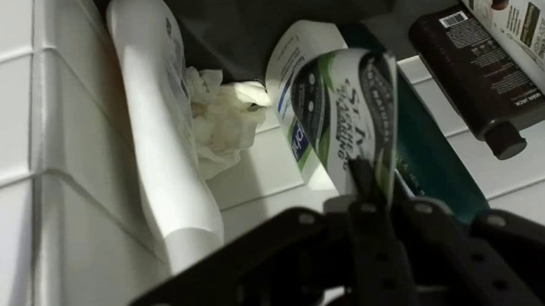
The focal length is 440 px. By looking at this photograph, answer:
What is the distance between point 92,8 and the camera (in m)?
0.319

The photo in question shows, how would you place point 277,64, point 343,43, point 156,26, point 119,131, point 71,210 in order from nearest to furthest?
point 71,210 → point 119,131 → point 156,26 → point 343,43 → point 277,64

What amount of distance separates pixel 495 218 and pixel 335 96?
6.9cm

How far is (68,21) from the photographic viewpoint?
0.859 ft

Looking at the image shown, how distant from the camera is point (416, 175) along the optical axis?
0.332 metres

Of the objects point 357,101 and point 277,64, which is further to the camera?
point 277,64

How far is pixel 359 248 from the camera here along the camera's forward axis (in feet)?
0.329

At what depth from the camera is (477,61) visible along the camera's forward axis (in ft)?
1.328

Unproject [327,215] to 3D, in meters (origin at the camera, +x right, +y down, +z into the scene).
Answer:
(0.016, 0.019, 0.132)

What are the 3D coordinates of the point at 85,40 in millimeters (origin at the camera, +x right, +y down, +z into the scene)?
(-116, -70, 280)

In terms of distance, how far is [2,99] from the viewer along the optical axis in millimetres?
207

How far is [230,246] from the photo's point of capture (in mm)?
109

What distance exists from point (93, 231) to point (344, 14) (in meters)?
0.308

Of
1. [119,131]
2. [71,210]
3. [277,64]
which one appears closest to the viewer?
[71,210]

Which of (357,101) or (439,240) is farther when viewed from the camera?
(357,101)

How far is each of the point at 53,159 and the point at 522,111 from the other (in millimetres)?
360

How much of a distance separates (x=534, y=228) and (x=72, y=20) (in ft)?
0.861

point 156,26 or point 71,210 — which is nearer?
point 71,210

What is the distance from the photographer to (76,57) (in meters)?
0.253

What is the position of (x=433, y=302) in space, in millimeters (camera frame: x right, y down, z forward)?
(34, 31, 92)

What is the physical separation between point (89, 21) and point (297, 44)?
16.8cm

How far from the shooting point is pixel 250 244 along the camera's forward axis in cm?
10.9

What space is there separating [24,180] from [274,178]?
0.271 m
